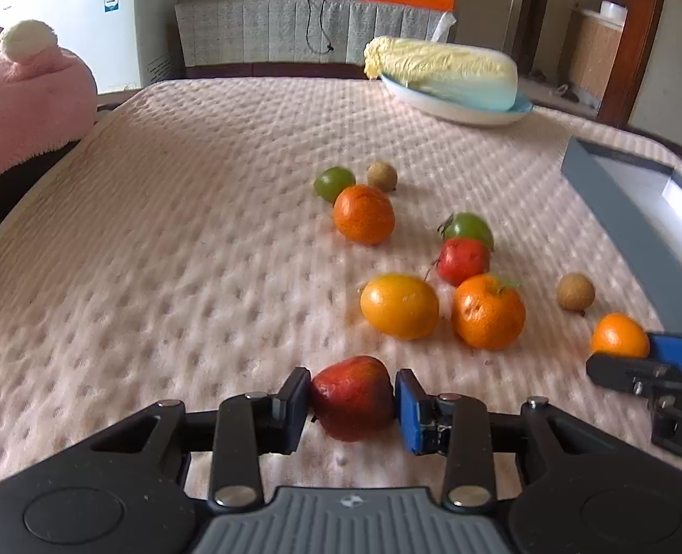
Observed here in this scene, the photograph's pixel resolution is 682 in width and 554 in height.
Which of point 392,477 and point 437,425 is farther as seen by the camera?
point 392,477

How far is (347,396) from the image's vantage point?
131mm

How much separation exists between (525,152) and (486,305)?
0.294 metres

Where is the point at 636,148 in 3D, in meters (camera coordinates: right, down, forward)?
(0.486, -0.216, 0.494)

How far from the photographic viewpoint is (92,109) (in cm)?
32.6

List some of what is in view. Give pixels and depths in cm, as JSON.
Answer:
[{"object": "quilted cover", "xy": [184, 249], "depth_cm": 23.4}, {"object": "red apple", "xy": [352, 397], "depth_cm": 13.1}]

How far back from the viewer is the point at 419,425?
0.101m

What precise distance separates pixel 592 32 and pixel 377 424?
3633mm

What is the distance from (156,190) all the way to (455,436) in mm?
281

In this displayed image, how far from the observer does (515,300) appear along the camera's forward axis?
0.185m

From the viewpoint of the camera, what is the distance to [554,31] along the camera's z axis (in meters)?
2.651

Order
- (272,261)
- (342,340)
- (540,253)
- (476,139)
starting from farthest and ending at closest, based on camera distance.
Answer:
1. (476,139)
2. (540,253)
3. (272,261)
4. (342,340)

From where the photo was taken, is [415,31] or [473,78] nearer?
[473,78]

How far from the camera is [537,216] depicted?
0.294 meters

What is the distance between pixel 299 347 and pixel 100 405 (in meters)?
0.101

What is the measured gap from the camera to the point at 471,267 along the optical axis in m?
0.209

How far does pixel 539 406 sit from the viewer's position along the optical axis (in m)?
0.092

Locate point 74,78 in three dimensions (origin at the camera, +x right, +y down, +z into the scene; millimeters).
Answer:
(-259, -193, 282)
